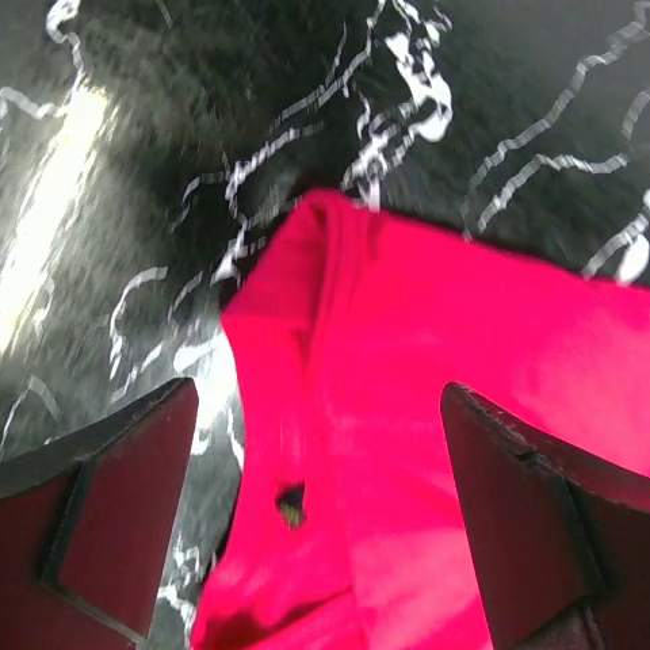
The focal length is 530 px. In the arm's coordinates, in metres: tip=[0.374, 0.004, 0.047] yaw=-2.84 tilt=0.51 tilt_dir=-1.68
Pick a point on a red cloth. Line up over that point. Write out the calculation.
Red cloth: pixel (367, 310)
Where the gripper would land: (299, 351)
Error right in the image ≈ 0.022 m
Error up in the image ≈ 0.014 m
Image right, in the arm's axes = (cos(yaw), sin(yaw)) = (cos(-2.84), sin(-2.84)) = (-0.955, -0.297)
Image up, in the arm's axes = (-sin(yaw), cos(yaw)) = (0.297, -0.955)
Move = error right × image right + error up × image up = 0.022 × (-0.955, -0.297) + 0.014 × (0.297, -0.955) = (-0.017, -0.020) m
New position = tip + move = (0.374, 0.004) + (-0.017, -0.020) = (0.357, -0.016) m
Distance to move = √((-0.017)² + (-0.020)²) = 0.026 m
Lined up already (within 0.02 m)? 0.026 ≥ 0.02, so no
